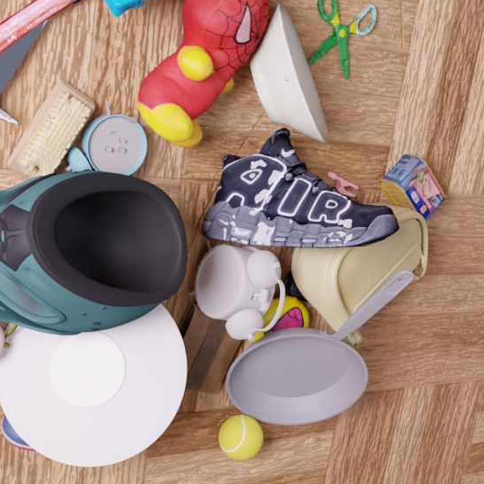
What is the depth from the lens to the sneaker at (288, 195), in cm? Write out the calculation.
Opposite edges: (204, 214), (398, 227)
Physical size across the view: about 24.3 cm
Apparent size = sqrt((398 - 204)^2 + (227 - 214)^2) = 194 px
Focal length: about 810 px
Distance from the camera = focal length * physical size / apparent size = 810 * 24.3 / 194 = 101.5 cm
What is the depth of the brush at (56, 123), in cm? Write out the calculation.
Opposite edges: (79, 91), (24, 175)
Physical size across the view: about 11.4 cm
Apparent size = sqrt((79 - 24)^2 + (175 - 91)^2) = 100 px
Distance from the camera = focal length * physical size / apparent size = 810 * 11.4 / 100 = 92.3 cm
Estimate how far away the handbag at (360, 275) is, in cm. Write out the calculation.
Opposite edges: (297, 288), (428, 228)
Physical size across the view: about 20.6 cm
Apparent size = sqrt((428 - 297)^2 + (288 - 228)^2) = 144 px
Distance from the camera = focal length * physical size / apparent size = 810 * 20.6 / 144 = 115.9 cm
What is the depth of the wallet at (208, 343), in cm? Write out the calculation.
Opposite edges: (197, 305), (197, 391)
Physical size across the view: about 11.8 cm
Apparent size = 391 - 305 = 86 px
Distance from the camera = focal length * physical size / apparent size = 810 * 11.8 / 86 = 111.1 cm
